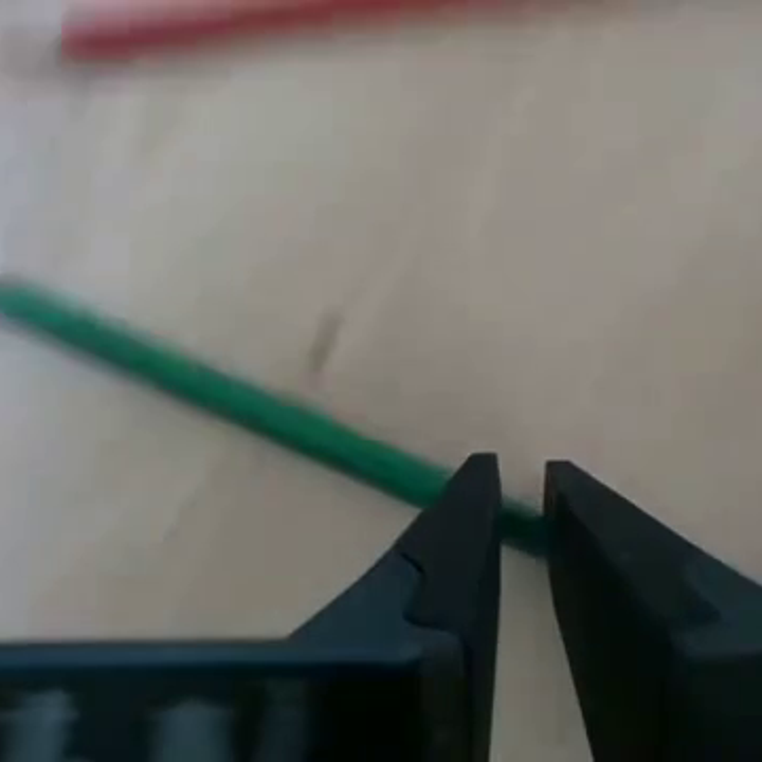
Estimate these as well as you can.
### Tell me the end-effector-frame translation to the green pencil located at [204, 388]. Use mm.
51 millimeters left, 18 millimeters up, 2 millimeters forward

